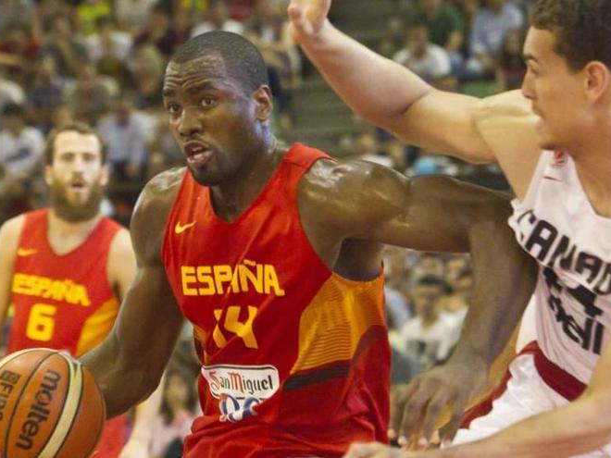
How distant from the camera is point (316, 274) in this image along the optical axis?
417cm

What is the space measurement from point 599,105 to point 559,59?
0.17 m

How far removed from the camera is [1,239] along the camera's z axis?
678cm

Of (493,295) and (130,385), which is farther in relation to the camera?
(130,385)

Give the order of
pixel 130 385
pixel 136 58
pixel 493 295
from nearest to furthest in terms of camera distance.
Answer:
1. pixel 493 295
2. pixel 130 385
3. pixel 136 58

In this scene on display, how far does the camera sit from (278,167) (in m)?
4.31

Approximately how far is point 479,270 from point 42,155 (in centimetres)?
1015

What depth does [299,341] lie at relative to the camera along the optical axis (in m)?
4.24

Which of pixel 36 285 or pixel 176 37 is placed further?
pixel 176 37

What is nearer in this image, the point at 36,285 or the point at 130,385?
the point at 130,385

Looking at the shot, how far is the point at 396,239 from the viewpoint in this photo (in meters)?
4.05

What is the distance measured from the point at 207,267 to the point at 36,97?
11.0 m

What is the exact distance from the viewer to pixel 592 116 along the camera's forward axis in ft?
12.0

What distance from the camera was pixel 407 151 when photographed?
481 inches

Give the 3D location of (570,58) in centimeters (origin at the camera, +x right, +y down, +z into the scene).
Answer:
(72, -46, 360)

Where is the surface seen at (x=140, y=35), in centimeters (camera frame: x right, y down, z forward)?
(-193, -226, 1558)

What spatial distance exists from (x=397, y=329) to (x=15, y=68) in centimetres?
736

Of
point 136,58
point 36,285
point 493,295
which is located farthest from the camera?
point 136,58

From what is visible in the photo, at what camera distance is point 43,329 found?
6.49 m

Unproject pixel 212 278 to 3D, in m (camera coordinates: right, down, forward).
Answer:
(-0.30, 0.16, 4.31)

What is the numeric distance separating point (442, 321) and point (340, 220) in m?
5.73

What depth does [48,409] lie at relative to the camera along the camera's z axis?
13.8ft

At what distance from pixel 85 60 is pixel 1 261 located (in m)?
8.72
